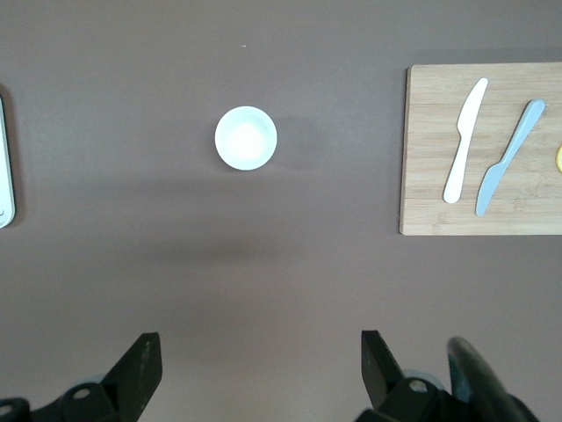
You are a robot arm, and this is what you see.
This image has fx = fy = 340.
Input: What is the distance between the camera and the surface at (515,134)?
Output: 47.2 cm
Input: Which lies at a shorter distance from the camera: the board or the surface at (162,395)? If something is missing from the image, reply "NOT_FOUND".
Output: the board
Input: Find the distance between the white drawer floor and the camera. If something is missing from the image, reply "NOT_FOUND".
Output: NOT_FOUND
